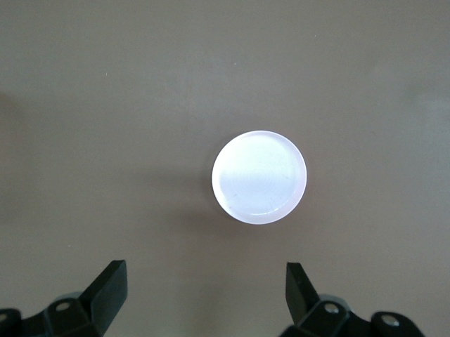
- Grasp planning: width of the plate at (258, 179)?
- Around 185 millimeters.
